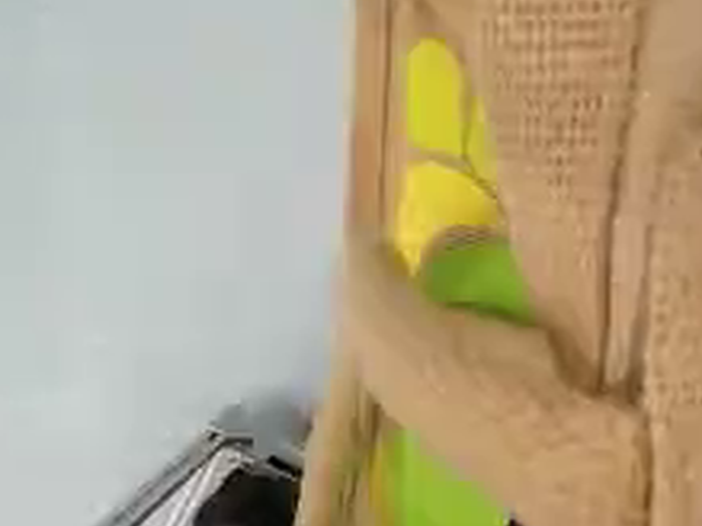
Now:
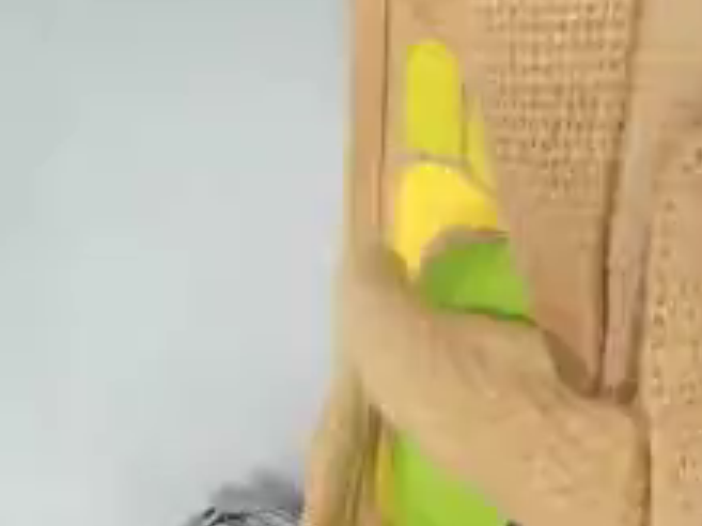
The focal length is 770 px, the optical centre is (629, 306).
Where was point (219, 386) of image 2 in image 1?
[226, 299]
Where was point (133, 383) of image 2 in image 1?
[135, 292]
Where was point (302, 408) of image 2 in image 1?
[315, 326]
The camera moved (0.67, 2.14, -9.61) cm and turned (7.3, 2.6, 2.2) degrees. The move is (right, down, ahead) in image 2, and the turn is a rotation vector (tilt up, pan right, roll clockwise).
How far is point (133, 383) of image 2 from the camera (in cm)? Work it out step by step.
Match in image 1: (135, 292)
Lens distortion: small
Without the rotation = (135, 292) rotated by (-7.3, -2.6, -2.2) degrees = (82, 412)
Parallax in x = 82 - 133 = -51 px
Pixels from centre = 82 - 629 = -547 px
Depth = (focal length * move right - pixels from centre * move ahead) / parallax = (770 * 0.67 - (-547) * (-9.61)) / (-51) = (515.9 - 5256.67) / (-51) = -4740.77 / (-51) = 93.0 cm
